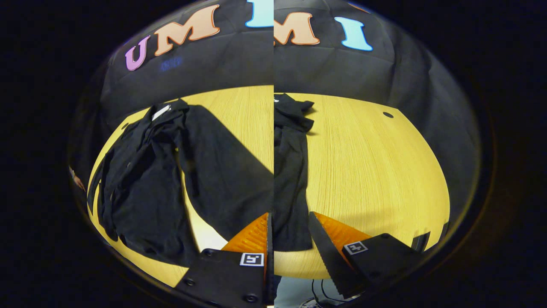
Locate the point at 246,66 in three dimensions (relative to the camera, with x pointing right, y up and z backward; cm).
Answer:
(-13.3, 63.3, -58.3)

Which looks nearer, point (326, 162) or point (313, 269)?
point (313, 269)

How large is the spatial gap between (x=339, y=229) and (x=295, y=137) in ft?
0.908

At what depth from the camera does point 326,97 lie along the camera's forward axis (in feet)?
1.850

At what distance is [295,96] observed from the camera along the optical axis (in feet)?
1.944

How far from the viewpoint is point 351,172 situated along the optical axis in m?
0.260

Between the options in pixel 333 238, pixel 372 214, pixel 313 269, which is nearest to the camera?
pixel 333 238

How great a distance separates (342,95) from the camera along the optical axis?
0.572 metres

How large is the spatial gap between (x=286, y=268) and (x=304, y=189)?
0.521 ft

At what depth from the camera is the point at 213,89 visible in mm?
697

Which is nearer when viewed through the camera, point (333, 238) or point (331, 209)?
point (333, 238)

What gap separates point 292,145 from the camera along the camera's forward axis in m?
0.315

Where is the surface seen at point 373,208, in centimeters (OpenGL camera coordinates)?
(18.8, -8.5, -19.7)

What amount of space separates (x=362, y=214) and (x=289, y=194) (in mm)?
141

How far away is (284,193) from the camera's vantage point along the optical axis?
0.232 m

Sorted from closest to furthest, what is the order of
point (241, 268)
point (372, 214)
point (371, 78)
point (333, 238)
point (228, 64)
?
point (241, 268) → point (333, 238) → point (372, 214) → point (371, 78) → point (228, 64)

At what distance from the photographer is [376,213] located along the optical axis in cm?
18.9

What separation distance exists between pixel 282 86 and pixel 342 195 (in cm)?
69.6

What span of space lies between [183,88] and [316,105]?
2.841 ft

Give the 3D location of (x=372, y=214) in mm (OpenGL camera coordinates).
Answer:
(183, -96, -189)

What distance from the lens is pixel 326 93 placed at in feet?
1.960

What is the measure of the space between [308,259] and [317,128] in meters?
0.368

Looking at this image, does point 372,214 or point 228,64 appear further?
point 228,64
